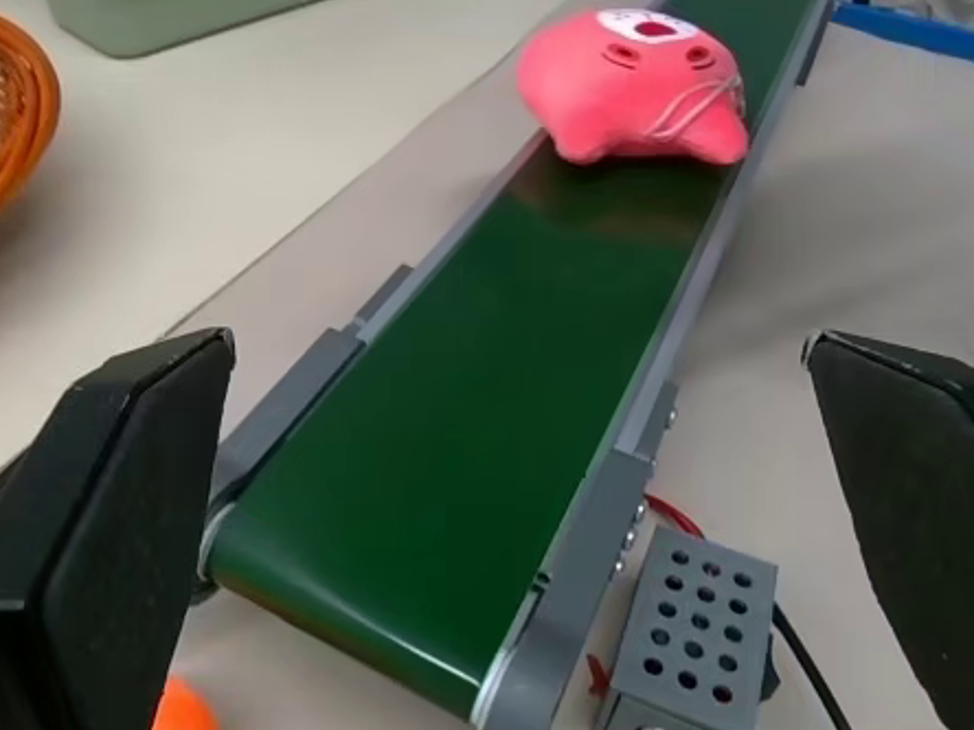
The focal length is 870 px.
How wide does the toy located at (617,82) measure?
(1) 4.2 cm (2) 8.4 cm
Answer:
2
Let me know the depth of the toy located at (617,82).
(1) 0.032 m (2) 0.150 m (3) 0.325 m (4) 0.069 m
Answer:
3
